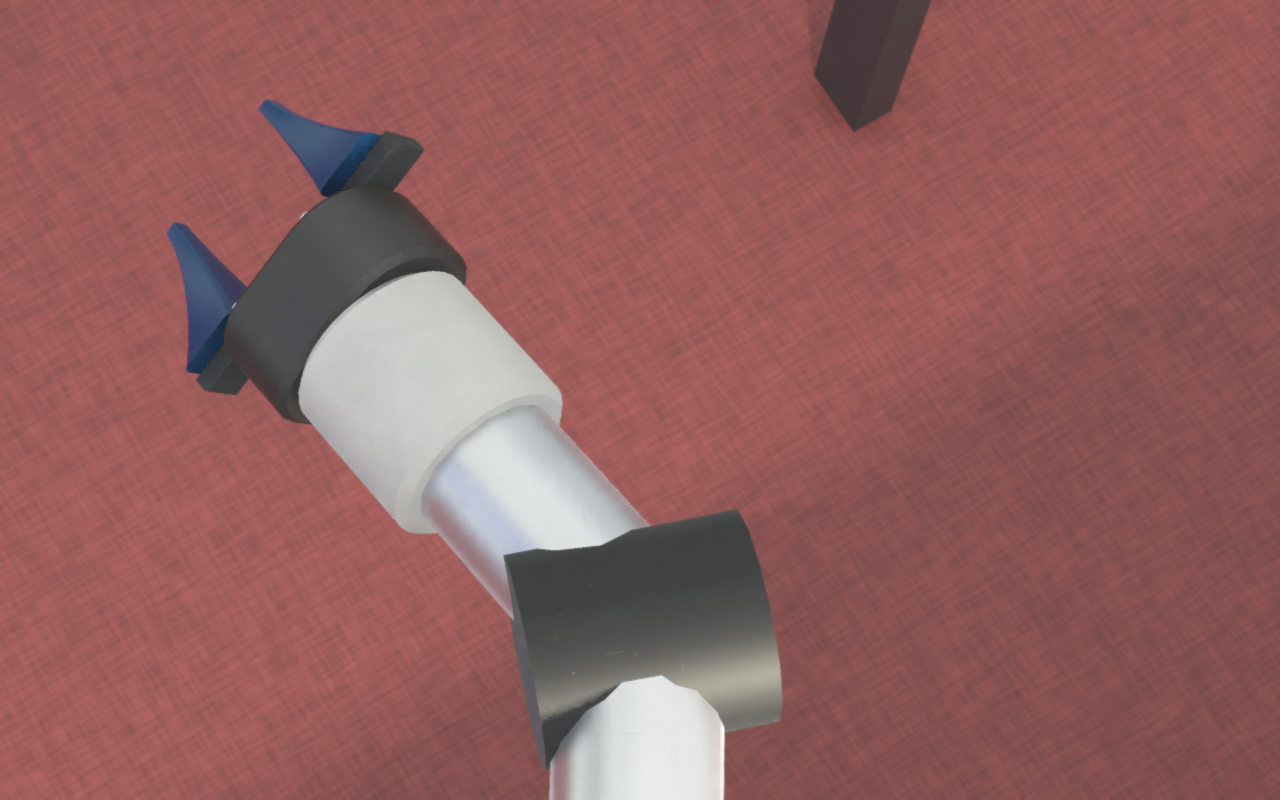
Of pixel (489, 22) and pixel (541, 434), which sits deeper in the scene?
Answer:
Pixel (489, 22)
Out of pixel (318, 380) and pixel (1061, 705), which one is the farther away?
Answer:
Pixel (1061, 705)
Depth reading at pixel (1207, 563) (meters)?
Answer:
About 1.84 m
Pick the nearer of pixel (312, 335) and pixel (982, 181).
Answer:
Pixel (312, 335)
